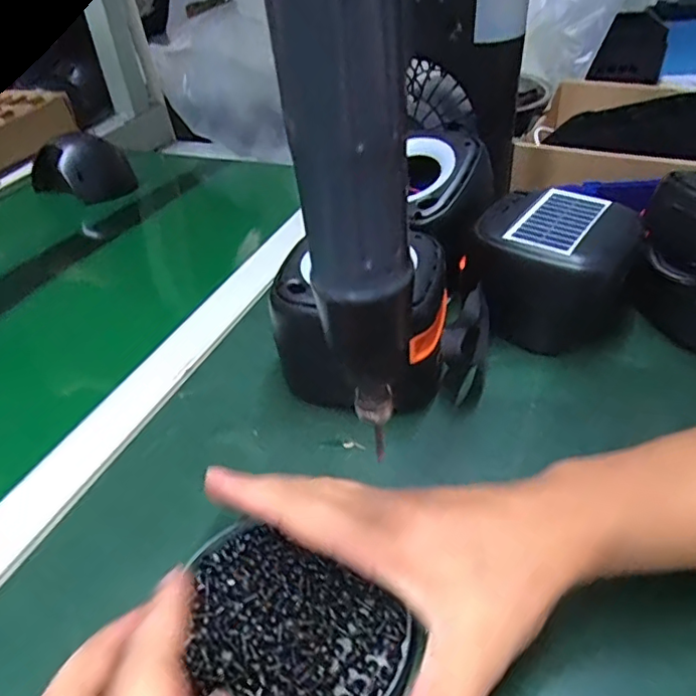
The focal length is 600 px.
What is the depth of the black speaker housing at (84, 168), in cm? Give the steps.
Edge pixels: (34, 159), (137, 186)
Physical size ≈ 13.2 cm
Apparent size = √((137 - 34)² + (186 - 159)²) = 106 px
Depth = focal length · physical size / apparent size = 600 · 13.2 / 106 = 74.7 cm
